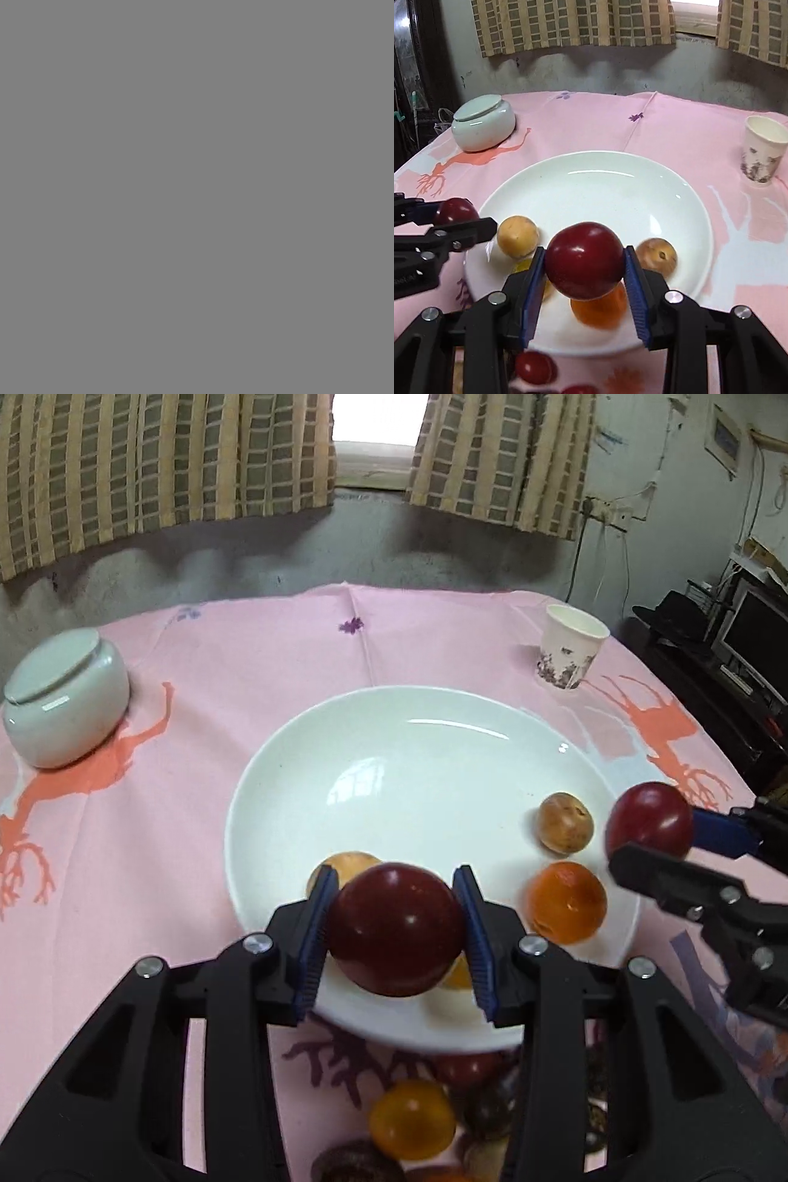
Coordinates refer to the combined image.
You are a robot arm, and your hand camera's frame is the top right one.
- range the surface at (x=534, y=87) to the orange fruit located at (x=599, y=307): 117 cm.
- viewer distance to the orange fruit located at (x=599, y=307): 16 cm.
- range to the surface at (x=687, y=17): 64 cm.
- the surface at (x=753, y=189) distance from the surface at (x=420, y=121): 177 cm.
- the surface at (x=588, y=164) z-depth: 32 cm.
